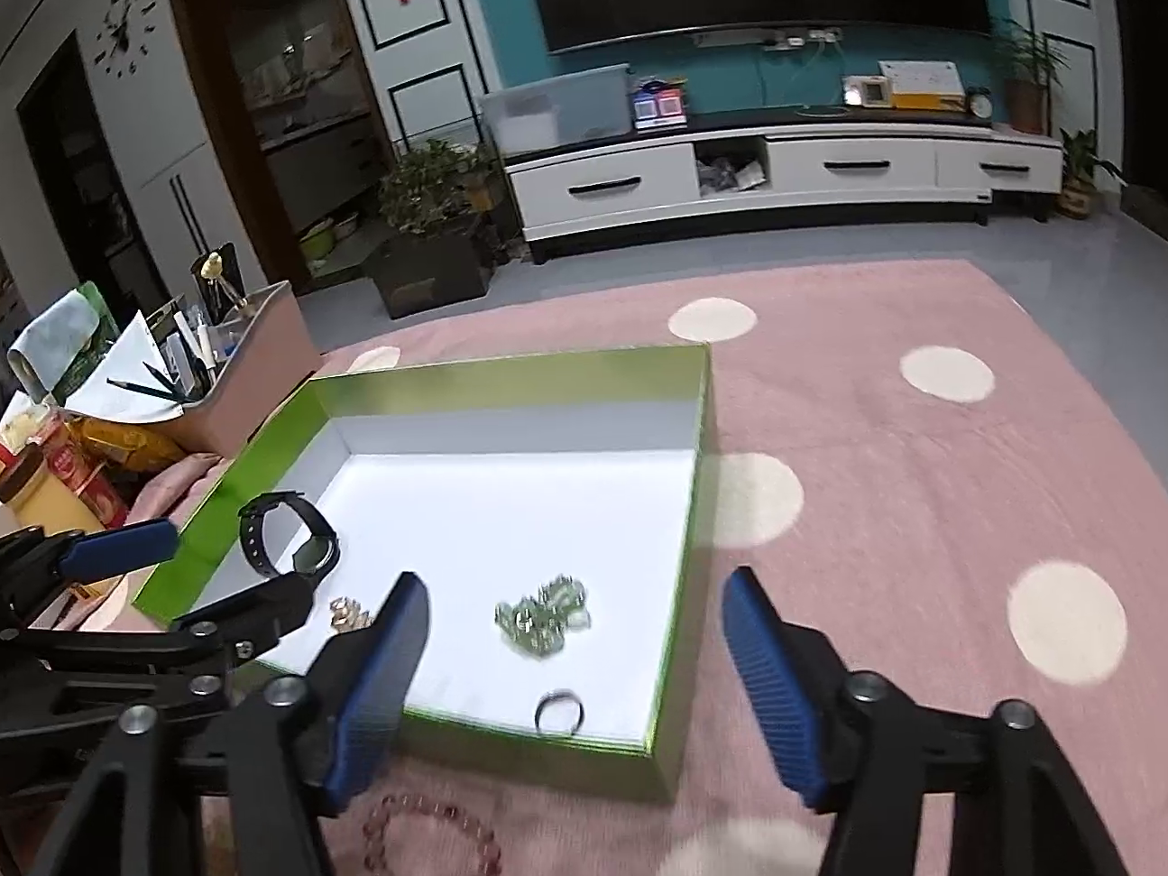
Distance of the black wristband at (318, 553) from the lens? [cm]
approximately 31.6 cm
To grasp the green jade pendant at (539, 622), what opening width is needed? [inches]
approximately 1.6 in
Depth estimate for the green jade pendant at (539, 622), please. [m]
approximately 0.245 m
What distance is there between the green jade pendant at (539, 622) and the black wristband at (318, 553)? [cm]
approximately 16.1 cm
